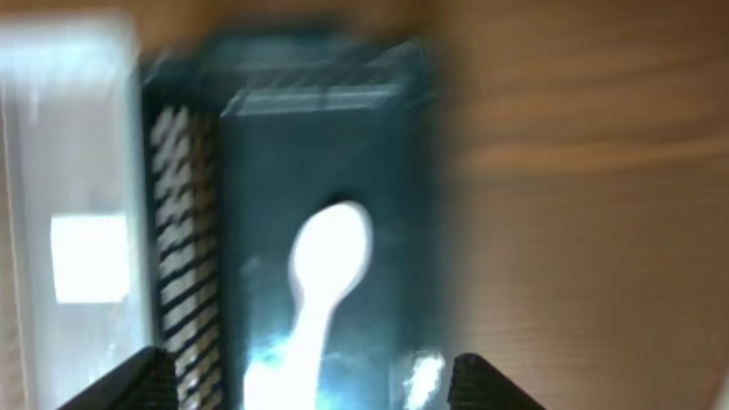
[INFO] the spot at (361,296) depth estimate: 30.1 centimetres
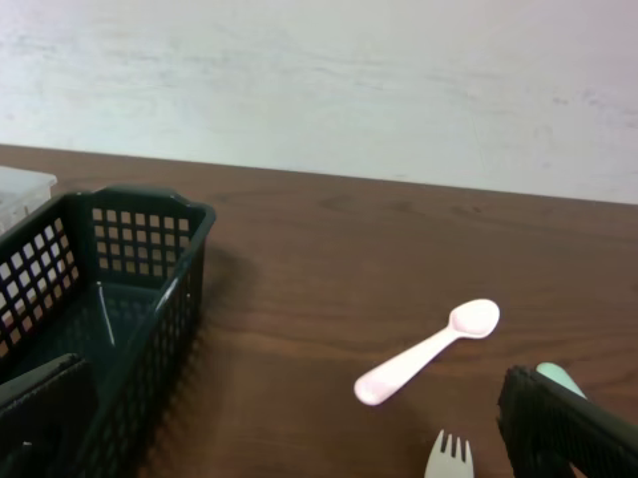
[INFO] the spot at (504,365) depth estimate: 33.7 centimetres
